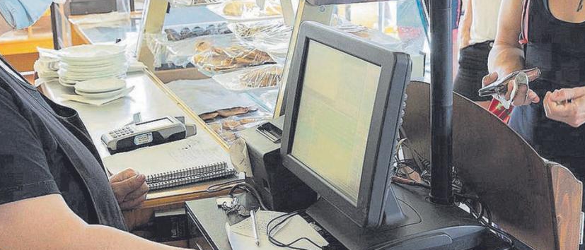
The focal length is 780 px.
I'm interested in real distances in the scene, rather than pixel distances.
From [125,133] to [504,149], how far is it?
3.92 ft

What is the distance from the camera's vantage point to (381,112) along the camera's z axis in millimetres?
1212

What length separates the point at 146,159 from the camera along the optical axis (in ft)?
6.89

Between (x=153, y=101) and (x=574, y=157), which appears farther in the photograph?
(x=153, y=101)

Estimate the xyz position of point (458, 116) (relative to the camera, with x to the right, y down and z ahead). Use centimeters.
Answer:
(33, -2, 154)

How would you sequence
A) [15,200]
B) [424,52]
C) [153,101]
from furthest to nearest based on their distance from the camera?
1. [153,101]
2. [424,52]
3. [15,200]

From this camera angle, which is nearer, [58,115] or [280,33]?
[58,115]

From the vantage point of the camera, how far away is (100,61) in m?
2.93

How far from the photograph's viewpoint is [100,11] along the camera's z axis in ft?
13.8

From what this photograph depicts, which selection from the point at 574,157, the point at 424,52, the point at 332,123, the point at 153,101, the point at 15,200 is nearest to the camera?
the point at 15,200

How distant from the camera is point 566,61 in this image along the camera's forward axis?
1.76 m

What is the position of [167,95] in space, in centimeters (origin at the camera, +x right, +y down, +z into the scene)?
(-45, -11, 285)

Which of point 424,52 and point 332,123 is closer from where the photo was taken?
point 332,123

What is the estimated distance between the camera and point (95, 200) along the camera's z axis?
140cm

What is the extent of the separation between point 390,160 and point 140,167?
968 mm

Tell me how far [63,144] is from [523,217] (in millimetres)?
803

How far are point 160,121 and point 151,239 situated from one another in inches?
18.7

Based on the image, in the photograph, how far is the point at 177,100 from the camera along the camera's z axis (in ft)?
9.11

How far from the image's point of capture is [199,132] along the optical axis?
2357 mm

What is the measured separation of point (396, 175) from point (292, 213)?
239mm

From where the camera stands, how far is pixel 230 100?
2789 mm

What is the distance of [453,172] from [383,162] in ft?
1.27

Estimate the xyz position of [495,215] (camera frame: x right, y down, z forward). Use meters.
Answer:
(0.37, 0.17, 1.43)
